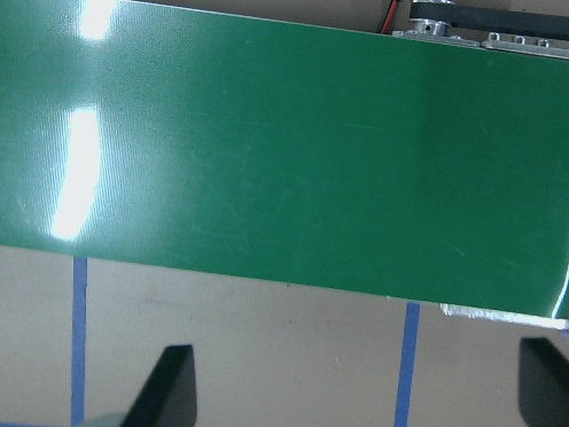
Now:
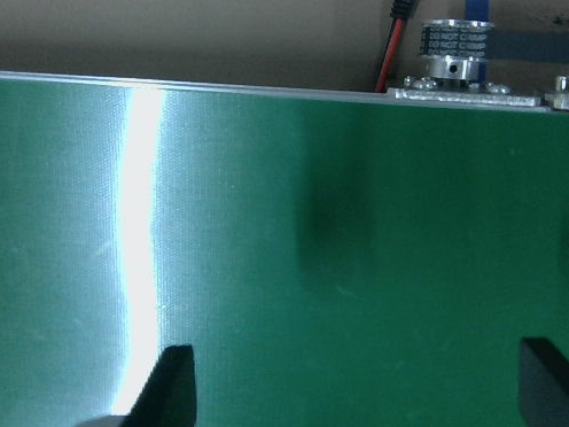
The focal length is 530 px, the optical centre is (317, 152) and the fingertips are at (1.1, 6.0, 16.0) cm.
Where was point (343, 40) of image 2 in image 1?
[357, 10]
